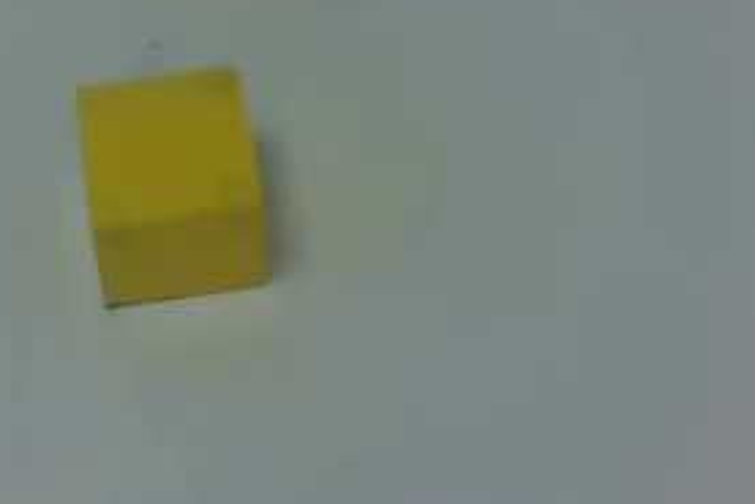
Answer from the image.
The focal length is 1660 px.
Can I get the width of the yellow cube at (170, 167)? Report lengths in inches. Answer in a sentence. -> A gripper closing on the yellow cube at (170, 167) needs an opening of about 1.6 inches.
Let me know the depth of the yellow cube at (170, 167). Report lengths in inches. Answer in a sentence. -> The distance between the camera and the yellow cube at (170, 167) comes out to 15.2 inches.
